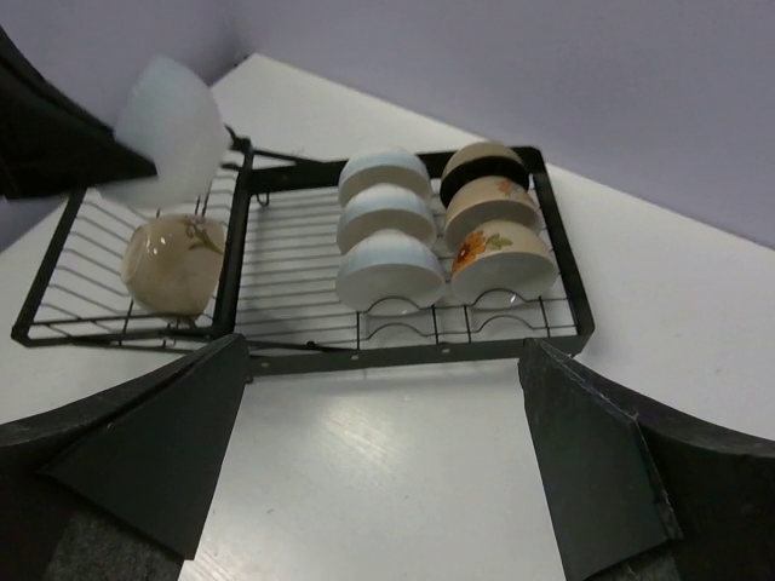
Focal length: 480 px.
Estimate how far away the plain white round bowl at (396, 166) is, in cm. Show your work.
Physical size: about 10.8 cm
Edge pixels: (339, 179), (427, 174)
Size in the image = sqrt((427 - 339)^2 + (179 - 174)^2) = 88 px
Distance from the camera = focal length * physical size / size in the image = 480 * 10.8 / 88 = 58.9 cm
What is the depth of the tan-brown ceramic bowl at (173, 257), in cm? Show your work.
Physical size: about 9.9 cm
Edge pixels: (159, 313), (184, 214)
Size in the image = sqrt((184 - 159)^2 + (313 - 214)^2) = 102 px
Distance from the camera = focal length * physical size / size in the image = 480 * 9.9 / 102 = 46.6 cm
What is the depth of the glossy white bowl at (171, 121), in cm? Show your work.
Physical size: about 10.4 cm
Edge pixels: (141, 206), (197, 76)
Size in the image = sqrt((197 - 141)^2 + (206 - 76)^2) = 142 px
Distance from the camera = focal length * physical size / size in the image = 480 * 10.4 / 142 = 35.2 cm
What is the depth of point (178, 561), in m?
0.106
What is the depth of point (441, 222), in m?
0.632
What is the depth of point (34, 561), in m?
0.068
